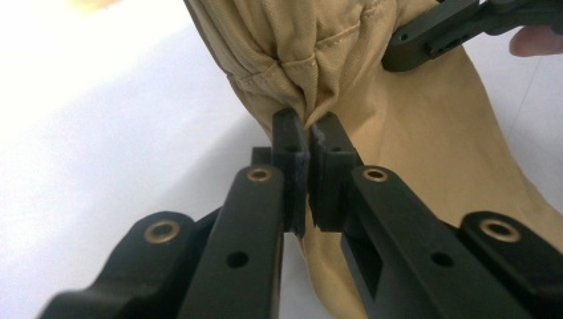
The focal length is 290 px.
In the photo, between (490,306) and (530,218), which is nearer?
(490,306)

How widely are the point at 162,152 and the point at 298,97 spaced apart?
0.11 meters

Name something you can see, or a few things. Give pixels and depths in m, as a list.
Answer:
- stitched hem [299,73]: 0.095 m

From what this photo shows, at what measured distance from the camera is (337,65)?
0.10 metres

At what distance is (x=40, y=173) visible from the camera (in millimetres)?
157

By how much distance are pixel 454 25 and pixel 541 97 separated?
22.3 cm

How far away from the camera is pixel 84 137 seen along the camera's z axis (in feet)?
0.56

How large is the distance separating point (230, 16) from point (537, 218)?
0.24 metres

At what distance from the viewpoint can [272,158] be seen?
0.280 ft

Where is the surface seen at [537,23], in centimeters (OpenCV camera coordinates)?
(10.3, -5.5, 11.6)

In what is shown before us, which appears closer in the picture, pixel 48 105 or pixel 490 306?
pixel 490 306

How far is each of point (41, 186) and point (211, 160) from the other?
0.09 m

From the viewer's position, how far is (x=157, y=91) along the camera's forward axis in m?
0.19

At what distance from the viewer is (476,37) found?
287 millimetres

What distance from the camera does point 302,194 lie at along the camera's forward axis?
0.09m

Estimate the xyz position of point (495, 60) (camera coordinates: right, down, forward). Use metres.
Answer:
(0.208, -0.096, 0.277)

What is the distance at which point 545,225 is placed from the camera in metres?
0.20

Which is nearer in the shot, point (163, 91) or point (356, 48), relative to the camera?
point (356, 48)
